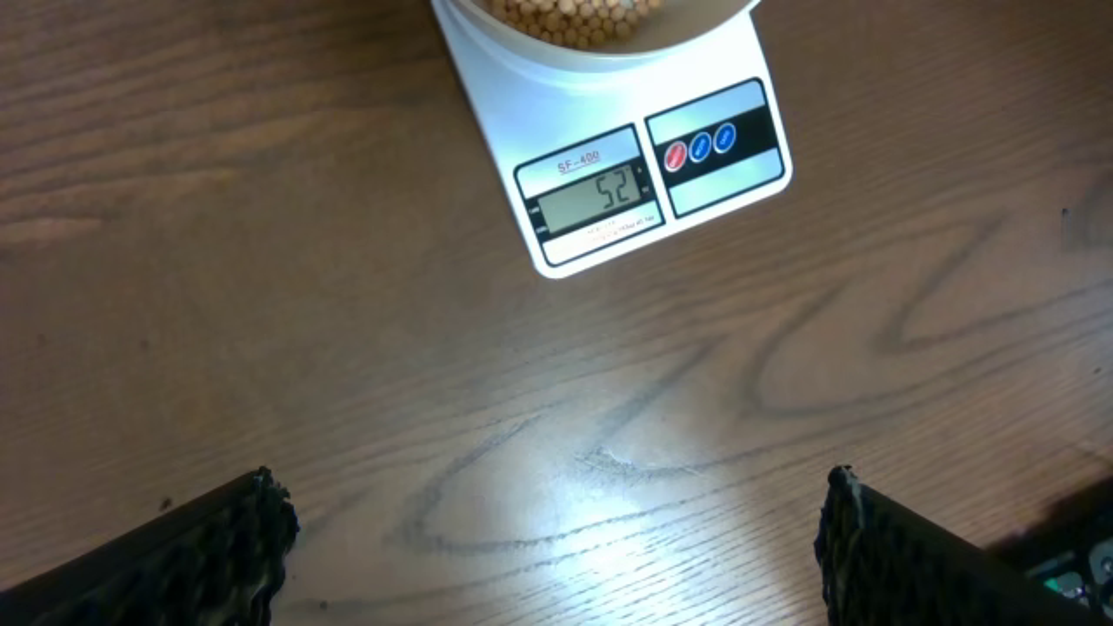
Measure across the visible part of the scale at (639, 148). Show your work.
Actual span ~ 15.0 cm
Edges: (487, 143), (757, 39)
Apparent span = sqrt((757 - 487)**2 + (143 - 39)**2) = 289 px
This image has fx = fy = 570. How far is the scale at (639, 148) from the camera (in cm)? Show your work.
Distance = focal length * actual span / apparent span = 570 * 15.0 / 289 = 29.6 cm
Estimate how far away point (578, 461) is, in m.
0.321
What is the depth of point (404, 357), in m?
0.305
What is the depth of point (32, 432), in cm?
28.6
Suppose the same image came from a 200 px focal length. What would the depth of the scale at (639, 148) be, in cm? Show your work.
Distance = focal length * actual span / apparent span = 200 * 15.0 / 289 = 10.4 cm
